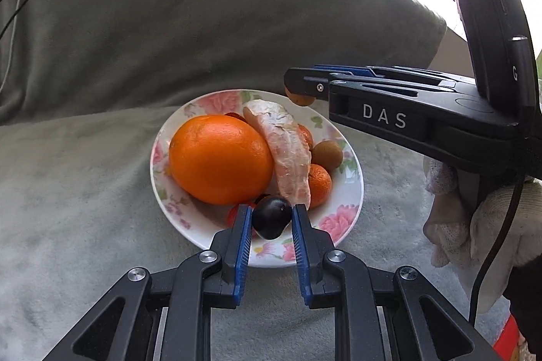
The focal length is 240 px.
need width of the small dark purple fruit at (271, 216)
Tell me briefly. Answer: Roughly 1.8 cm.
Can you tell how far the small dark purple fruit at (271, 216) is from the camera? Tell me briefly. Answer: It's 10.9 cm away.
